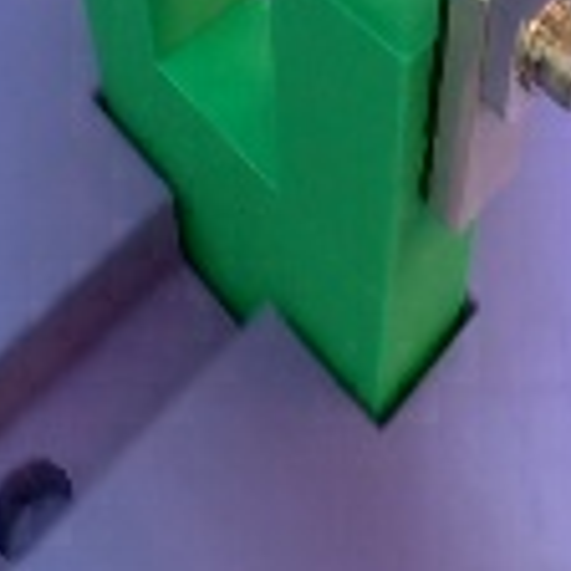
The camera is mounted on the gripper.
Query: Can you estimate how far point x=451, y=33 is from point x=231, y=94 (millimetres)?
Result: 73 mm
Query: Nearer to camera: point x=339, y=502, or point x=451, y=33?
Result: point x=451, y=33
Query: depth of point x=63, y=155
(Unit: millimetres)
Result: 204 mm
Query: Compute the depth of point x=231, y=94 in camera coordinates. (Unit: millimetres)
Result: 177 mm
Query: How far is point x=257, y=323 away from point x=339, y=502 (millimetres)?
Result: 37 mm
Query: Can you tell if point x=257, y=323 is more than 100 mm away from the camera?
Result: yes
